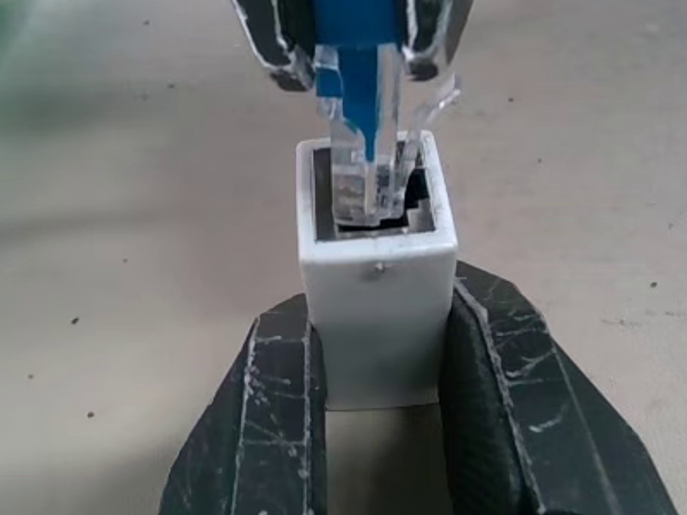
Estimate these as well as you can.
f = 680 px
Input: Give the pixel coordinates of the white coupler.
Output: (376, 291)
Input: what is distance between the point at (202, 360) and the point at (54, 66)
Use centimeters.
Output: roughly 10.2 cm
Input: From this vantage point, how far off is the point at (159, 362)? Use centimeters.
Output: roughly 10.4 cm
